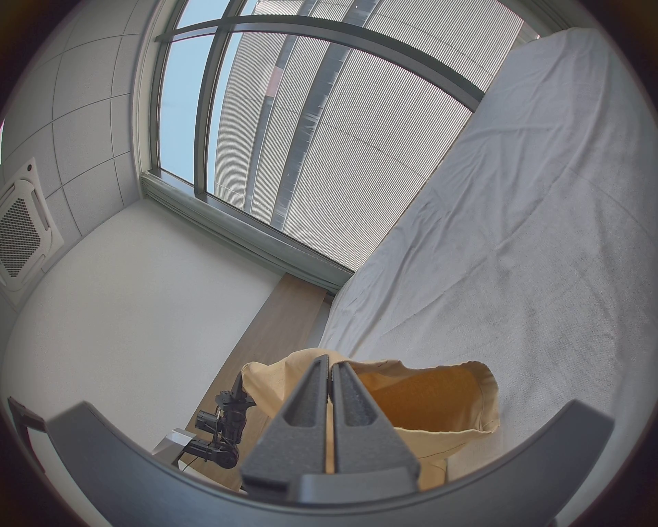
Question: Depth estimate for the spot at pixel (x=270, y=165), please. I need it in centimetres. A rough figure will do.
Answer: I'd estimate 113 centimetres.

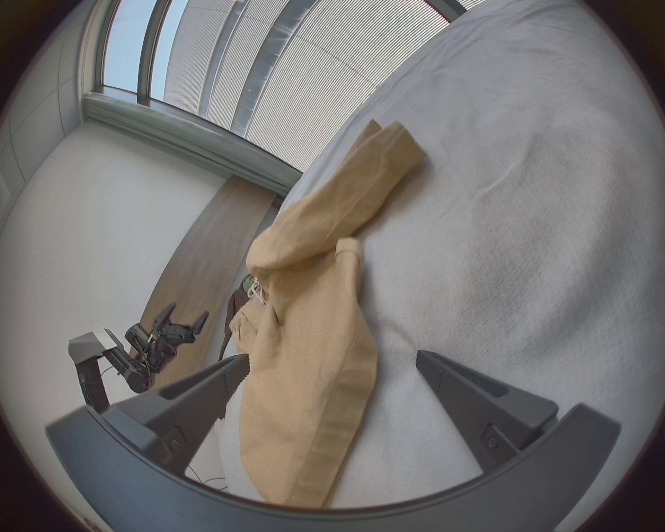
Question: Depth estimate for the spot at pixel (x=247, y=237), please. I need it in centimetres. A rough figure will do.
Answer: I'd estimate 110 centimetres.

